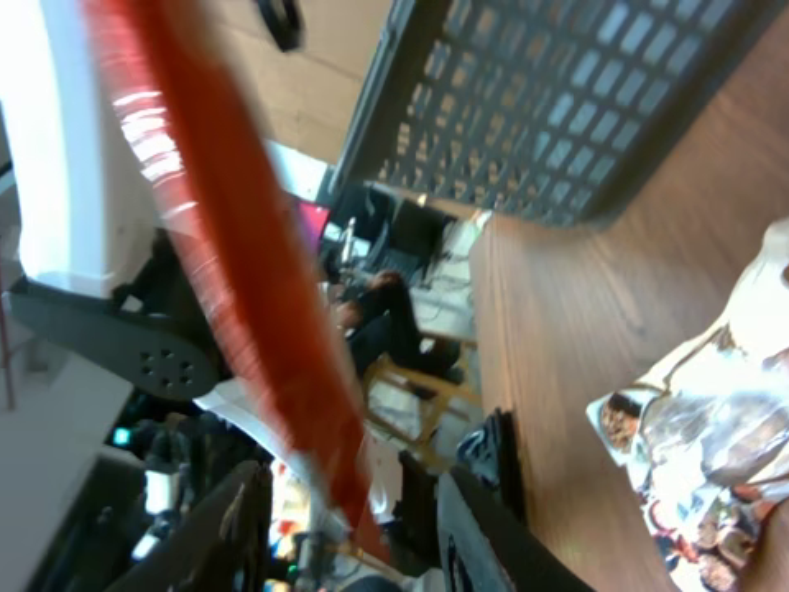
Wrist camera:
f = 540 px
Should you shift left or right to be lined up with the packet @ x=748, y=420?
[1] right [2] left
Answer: [1]
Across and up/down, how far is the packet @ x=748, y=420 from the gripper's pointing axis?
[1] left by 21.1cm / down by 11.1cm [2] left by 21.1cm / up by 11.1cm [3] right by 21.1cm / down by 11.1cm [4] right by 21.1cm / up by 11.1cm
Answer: [3]
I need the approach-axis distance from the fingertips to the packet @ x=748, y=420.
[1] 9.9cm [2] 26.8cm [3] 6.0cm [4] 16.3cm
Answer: [4]
